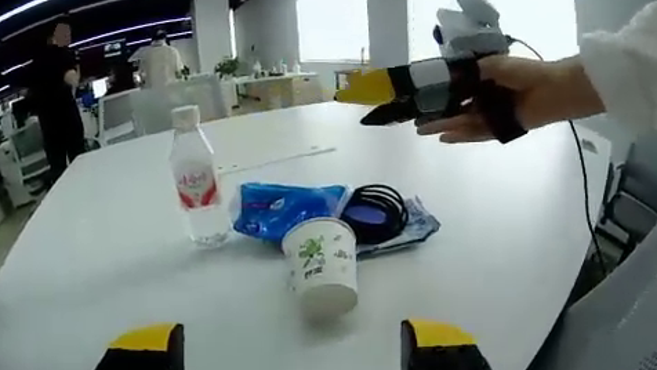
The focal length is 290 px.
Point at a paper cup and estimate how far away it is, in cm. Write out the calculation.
Pixel: (323, 264)
Endpoints: (290, 277), (357, 261)
Apparent size = √((357 - 290)² + (277 - 261)²) = 69 px
True size ≈ 6.1 cm
Distance from the camera = focal length · true size / apparent size = 290 · 6.1 / 69 = 25.6 cm
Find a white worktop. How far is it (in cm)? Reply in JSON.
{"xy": [505, 227], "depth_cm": 34.2}
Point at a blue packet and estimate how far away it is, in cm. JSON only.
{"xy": [285, 203], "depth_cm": 35.2}
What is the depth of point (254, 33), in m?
5.73
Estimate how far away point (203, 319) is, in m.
0.25
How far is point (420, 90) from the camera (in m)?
0.22
